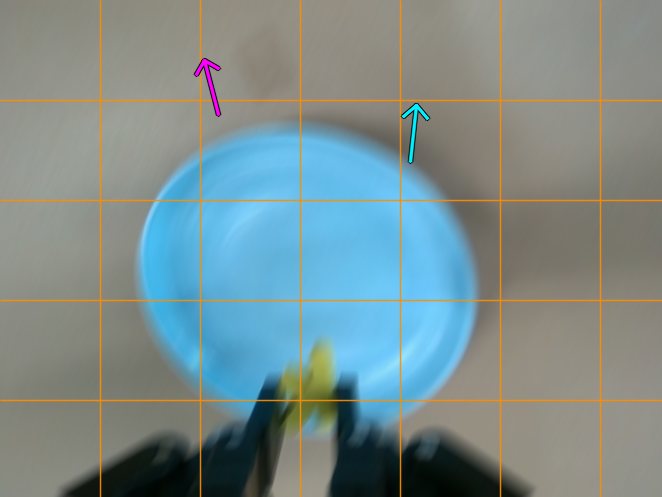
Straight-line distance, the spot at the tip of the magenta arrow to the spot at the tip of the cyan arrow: 114 mm.
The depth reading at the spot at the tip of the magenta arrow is 211 mm.
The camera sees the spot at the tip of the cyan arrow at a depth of 204 mm.
